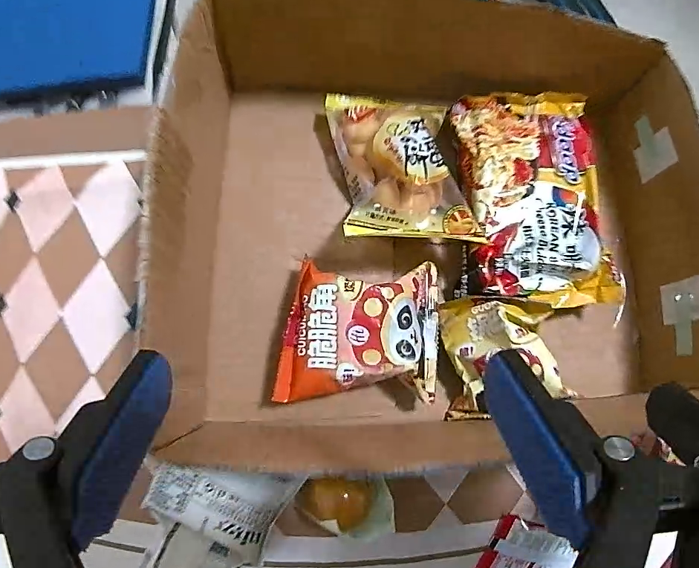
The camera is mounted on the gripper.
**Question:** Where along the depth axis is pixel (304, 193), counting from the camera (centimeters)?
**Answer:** Depth: 29.8 centimeters.

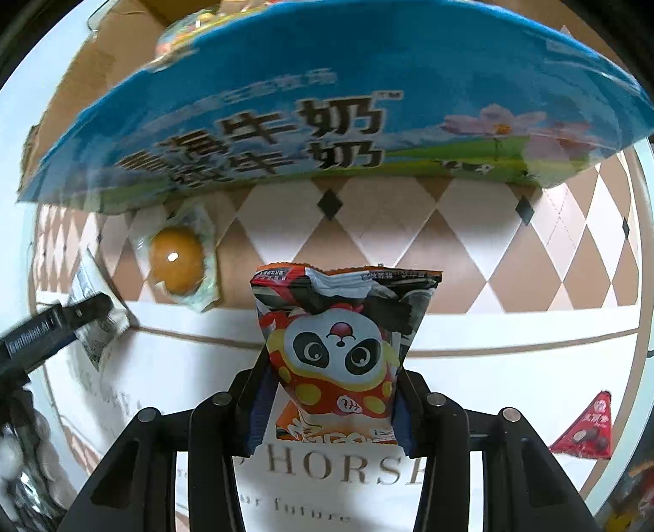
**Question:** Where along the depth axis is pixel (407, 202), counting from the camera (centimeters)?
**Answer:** Depth: 14.5 centimeters.

